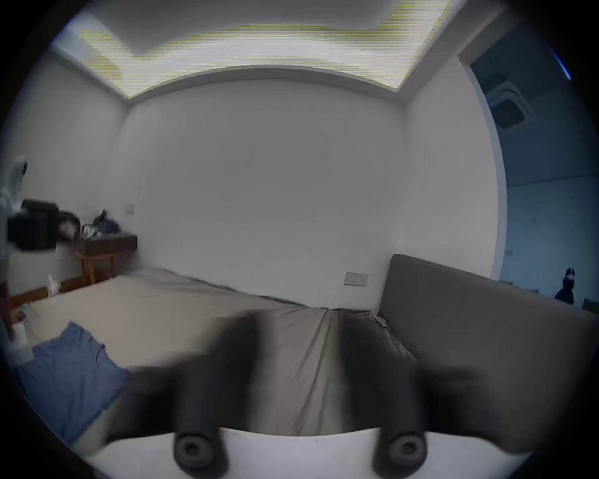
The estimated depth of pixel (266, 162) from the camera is 4.0 feet.
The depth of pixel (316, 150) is 4.0 feet.
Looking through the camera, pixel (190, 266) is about 4.2 feet away.
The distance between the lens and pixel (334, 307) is 4.3 feet.
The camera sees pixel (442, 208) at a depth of 2.6 feet.
